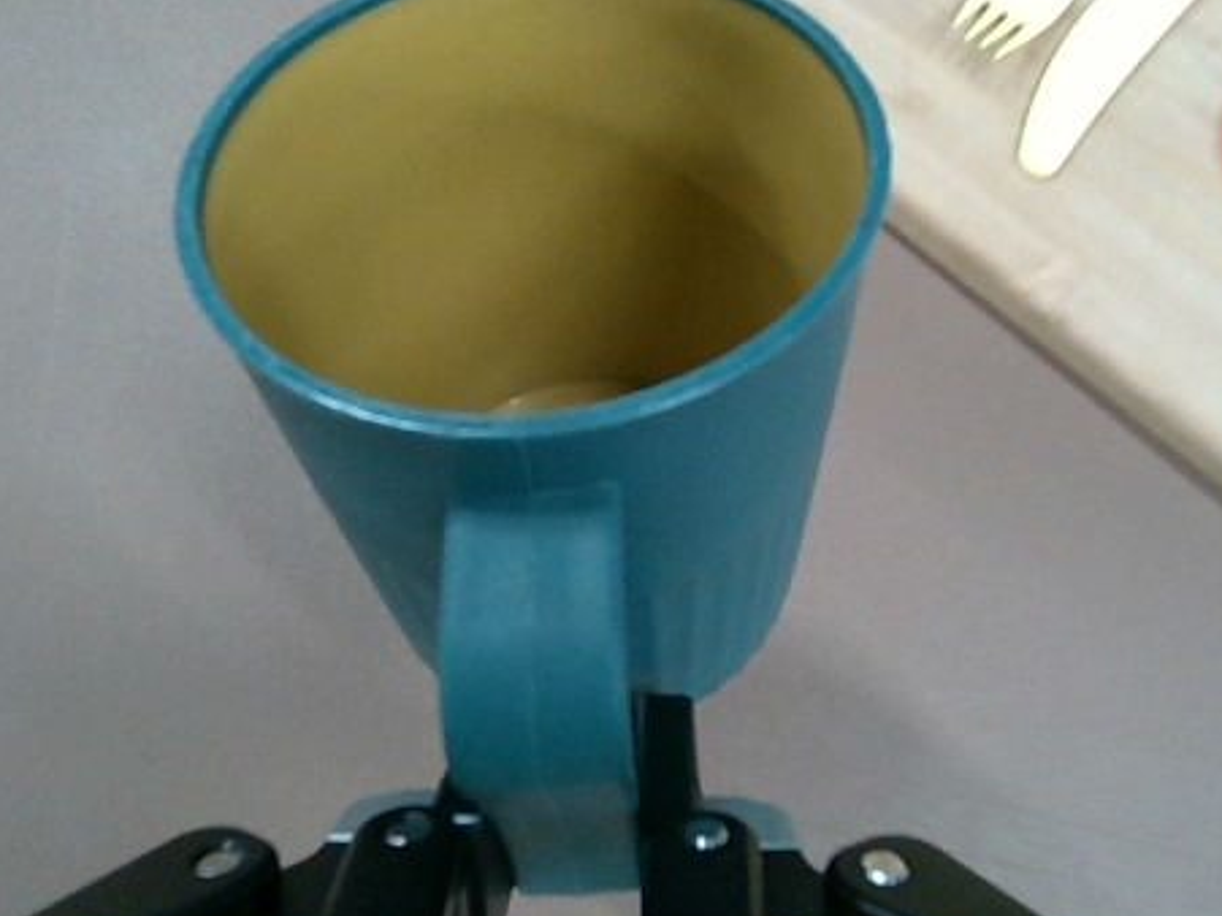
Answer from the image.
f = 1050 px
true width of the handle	18 millimeters.
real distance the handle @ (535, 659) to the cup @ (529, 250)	90 millimeters.
